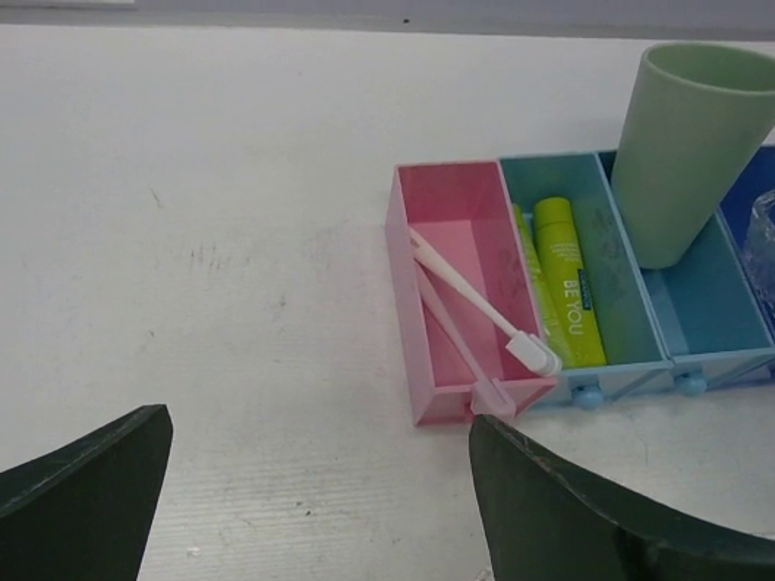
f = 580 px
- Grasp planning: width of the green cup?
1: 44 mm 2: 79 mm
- 2: 79 mm
